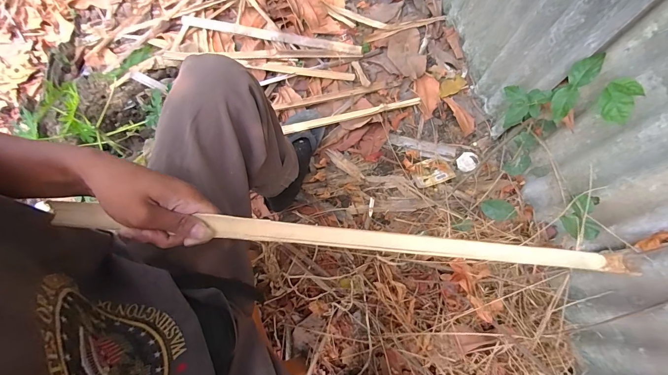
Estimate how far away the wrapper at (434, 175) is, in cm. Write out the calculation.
Edge pixels: (413, 179), (451, 166)
True size ≈ 10.9 cm
Apparent size = √((451 - 413)² + (179 - 166)²) = 40 px
Focal length ≈ 310 px
Distance from the camera = focal length × true size / apparent size = 310 × 10.9 / 40 = 84.5 cm
